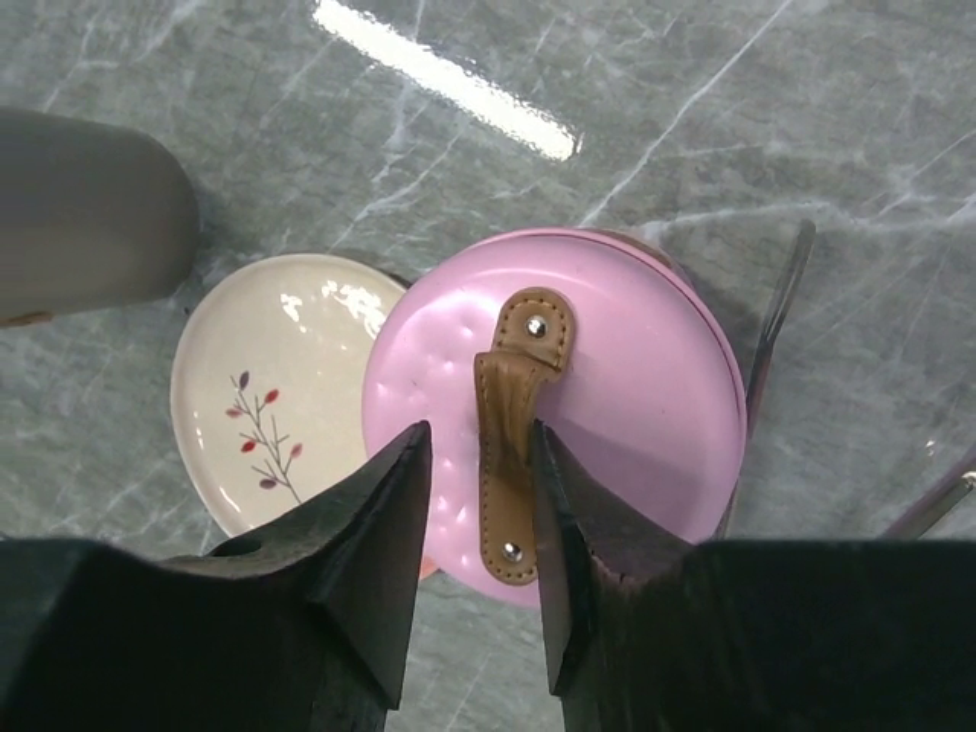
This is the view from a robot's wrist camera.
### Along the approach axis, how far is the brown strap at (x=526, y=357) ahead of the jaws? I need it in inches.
0.6 inches forward.

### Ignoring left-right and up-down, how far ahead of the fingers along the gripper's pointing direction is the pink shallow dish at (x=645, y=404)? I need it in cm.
0.6 centimetres or so.

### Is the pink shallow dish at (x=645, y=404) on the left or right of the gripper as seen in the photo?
The pink shallow dish at (x=645, y=404)? right.

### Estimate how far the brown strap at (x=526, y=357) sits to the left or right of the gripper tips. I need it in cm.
Estimate: 1.2 centimetres right.

